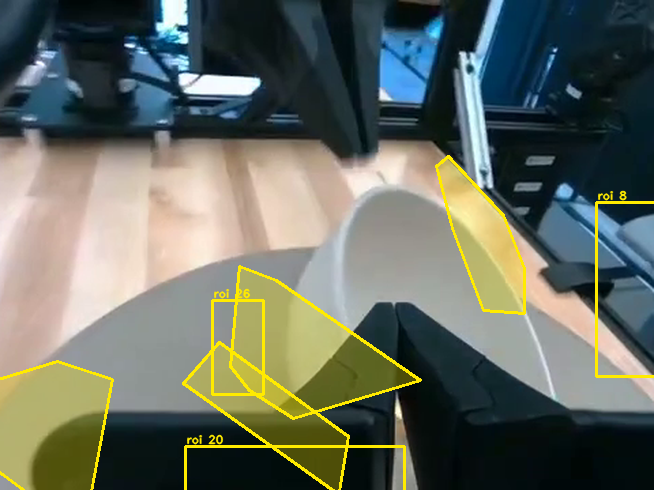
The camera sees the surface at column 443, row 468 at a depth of seven centimetres.
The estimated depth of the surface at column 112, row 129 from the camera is forty-two centimetres.
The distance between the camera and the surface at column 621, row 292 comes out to one hundred seventy-four centimetres.
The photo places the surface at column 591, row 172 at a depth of two hundred seventeen centimetres.
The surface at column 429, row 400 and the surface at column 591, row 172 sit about two hundred fifty-two centimetres from each other.
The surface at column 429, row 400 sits seven centimetres from the camera.
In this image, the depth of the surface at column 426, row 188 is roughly forty-five centimetres.
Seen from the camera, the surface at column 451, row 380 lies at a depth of seven centimetres.
